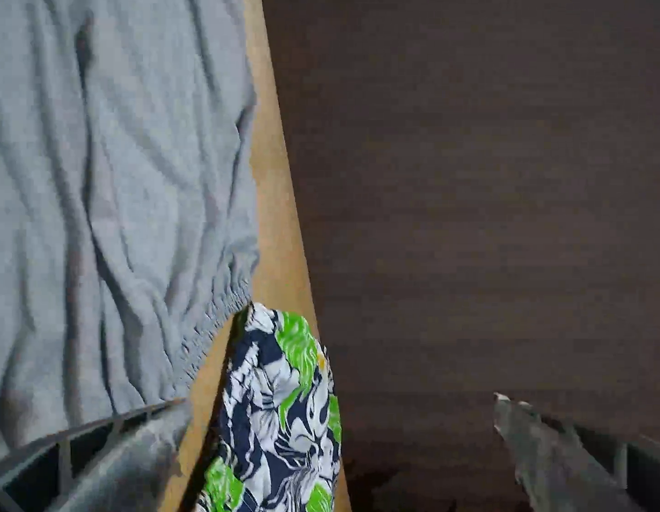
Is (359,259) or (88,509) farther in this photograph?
(359,259)

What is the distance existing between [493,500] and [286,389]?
127.9 centimetres

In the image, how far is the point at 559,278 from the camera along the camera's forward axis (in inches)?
42.19

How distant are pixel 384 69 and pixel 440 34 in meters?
0.14

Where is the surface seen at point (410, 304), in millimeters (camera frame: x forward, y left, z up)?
(1187, -216, -128)

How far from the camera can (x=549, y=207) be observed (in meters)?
1.01

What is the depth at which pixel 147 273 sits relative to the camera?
0.26 metres

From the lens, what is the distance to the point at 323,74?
3.239ft

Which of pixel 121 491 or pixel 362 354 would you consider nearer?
pixel 121 491

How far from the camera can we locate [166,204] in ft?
0.95

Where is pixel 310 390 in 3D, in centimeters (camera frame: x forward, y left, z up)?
(54.1, 2.6, -16.5)

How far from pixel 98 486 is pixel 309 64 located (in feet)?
3.34

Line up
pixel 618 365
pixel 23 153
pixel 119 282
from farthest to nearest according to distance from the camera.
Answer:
pixel 618 365
pixel 119 282
pixel 23 153

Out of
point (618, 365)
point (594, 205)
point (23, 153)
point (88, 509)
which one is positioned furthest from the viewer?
point (618, 365)

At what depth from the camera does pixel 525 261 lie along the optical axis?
3.517ft

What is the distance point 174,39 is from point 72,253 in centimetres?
17.3

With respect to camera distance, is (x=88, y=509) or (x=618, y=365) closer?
(x=88, y=509)

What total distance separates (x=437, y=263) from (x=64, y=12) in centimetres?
101.7

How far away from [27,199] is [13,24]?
7.4 centimetres

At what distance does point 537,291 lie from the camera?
1.10m

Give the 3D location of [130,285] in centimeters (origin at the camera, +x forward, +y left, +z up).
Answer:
(23.3, 10.6, -1.5)

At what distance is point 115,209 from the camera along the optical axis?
0.756 feet

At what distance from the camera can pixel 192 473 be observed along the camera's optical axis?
305 millimetres
